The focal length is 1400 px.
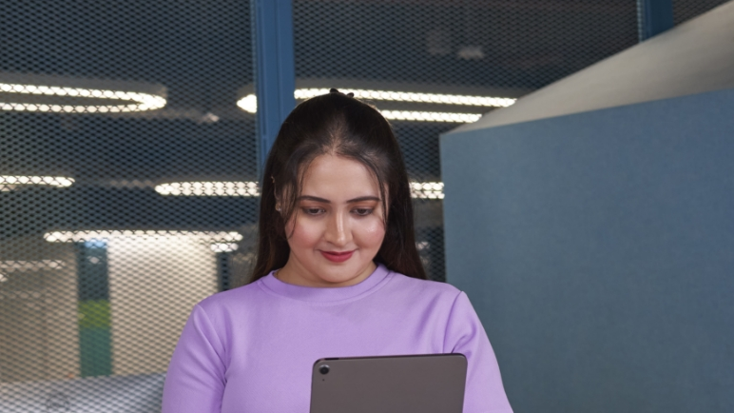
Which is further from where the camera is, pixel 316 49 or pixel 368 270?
pixel 316 49

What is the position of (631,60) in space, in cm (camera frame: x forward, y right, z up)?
(377, 68, 38)

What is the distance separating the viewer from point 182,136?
11.2ft

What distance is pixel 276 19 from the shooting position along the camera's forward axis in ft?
11.8

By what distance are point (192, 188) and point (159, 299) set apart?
29 cm

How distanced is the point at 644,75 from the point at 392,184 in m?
1.77

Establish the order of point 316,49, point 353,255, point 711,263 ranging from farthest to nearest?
point 316,49 > point 711,263 > point 353,255

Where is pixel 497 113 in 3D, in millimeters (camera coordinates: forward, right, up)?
(3740, 339, 241)

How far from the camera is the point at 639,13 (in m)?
4.15

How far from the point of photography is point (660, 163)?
3208 mm

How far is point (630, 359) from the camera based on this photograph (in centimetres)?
323

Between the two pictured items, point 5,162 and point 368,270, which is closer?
point 368,270

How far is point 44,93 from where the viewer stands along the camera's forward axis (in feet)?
10.6

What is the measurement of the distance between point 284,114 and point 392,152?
1.64 meters

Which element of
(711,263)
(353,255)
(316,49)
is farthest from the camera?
(316,49)

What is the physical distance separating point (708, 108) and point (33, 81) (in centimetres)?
151

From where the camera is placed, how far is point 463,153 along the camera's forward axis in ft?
12.0

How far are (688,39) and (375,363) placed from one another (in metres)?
2.43

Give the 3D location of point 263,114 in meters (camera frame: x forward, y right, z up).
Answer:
(3.52, -0.26, 0.23)

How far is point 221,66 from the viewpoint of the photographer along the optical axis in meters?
3.51

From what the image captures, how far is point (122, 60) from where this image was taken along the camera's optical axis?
335 cm

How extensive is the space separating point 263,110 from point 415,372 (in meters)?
2.06

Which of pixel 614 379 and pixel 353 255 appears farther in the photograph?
pixel 614 379
